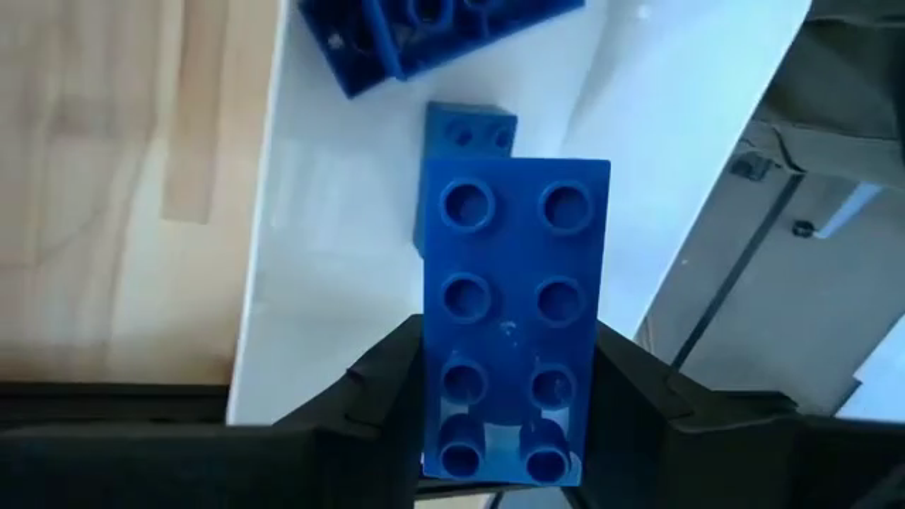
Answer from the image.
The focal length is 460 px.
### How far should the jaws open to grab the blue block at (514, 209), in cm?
2.9 cm

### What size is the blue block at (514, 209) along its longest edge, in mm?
59 mm

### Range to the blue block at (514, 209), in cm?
7.6 cm

